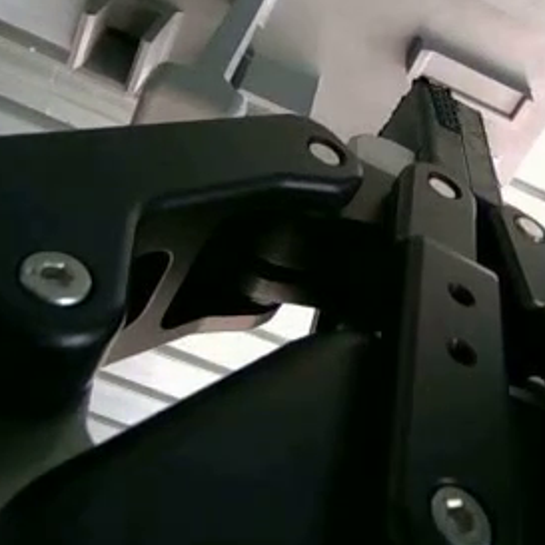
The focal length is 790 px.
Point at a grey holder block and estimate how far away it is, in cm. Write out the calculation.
Position in the image: (126, 28)
Edge pixels: (80, 19), (166, 56)
Apparent size = sqrt((166 - 80)^2 + (56 - 19)^2) = 94 px
Physical size ≈ 4.1 cm
Distance = focal length * physical size / apparent size = 790 * 4.1 / 94 = 34.5 cm
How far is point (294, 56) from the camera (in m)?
0.37
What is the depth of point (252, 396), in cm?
7.8
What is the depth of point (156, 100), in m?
0.23
